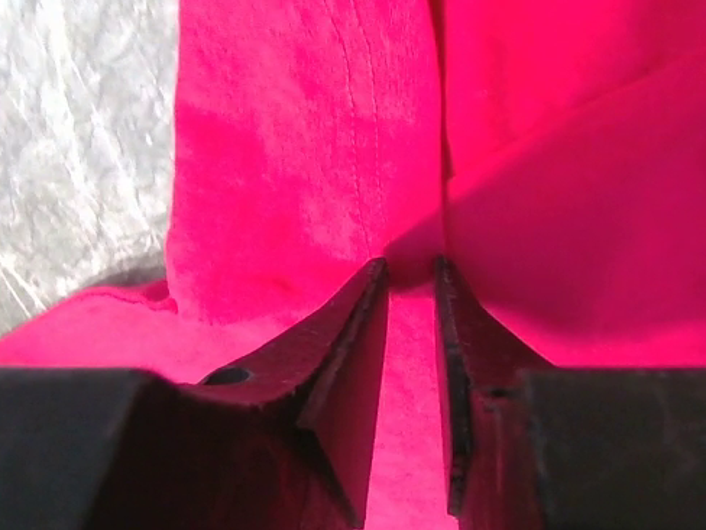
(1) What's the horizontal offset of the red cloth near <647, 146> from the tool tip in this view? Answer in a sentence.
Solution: I need to move sideways to line up with the red cloth near <647, 146>, and the move is 4.7 cm right.
